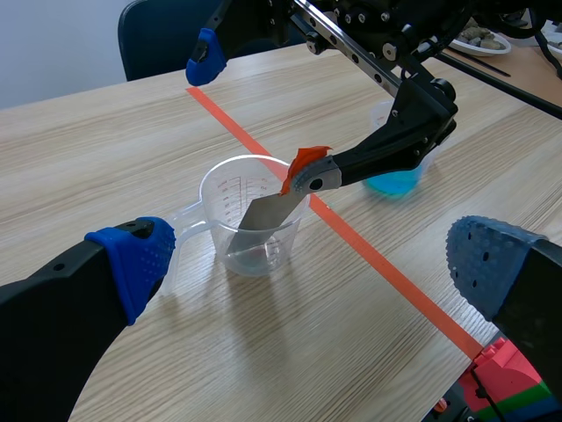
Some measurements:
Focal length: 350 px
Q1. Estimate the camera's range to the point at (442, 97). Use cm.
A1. roughly 18.1 centimeters

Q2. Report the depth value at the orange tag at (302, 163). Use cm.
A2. roughly 18.5 centimeters

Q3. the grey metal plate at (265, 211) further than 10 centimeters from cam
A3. yep

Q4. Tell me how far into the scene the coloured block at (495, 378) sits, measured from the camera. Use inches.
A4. roughly 10.8 inches

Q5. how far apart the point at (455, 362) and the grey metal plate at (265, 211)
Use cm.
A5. roughly 21.4 centimeters

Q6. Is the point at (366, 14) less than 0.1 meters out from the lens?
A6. nope

